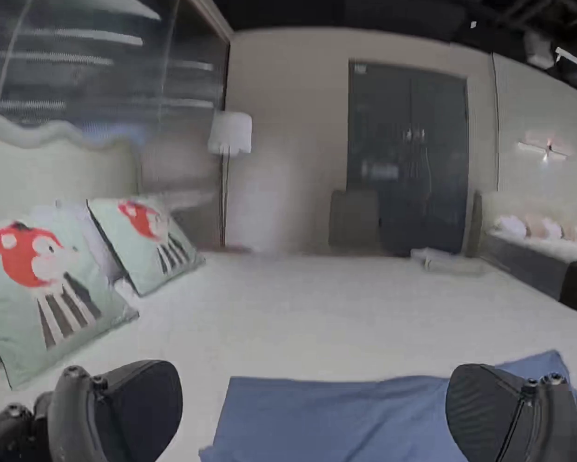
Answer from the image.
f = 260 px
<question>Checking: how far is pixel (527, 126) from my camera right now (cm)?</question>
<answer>About 228.0 cm</answer>
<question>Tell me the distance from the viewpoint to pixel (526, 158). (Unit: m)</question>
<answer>About 2.349 m</answer>
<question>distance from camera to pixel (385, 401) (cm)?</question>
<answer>About 35.5 cm</answer>
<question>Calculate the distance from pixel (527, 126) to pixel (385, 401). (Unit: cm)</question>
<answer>About 384.6 cm</answer>
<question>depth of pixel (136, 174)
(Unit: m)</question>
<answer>About 1.370 m</answer>
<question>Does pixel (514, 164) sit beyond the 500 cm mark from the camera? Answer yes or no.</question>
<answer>No</answer>
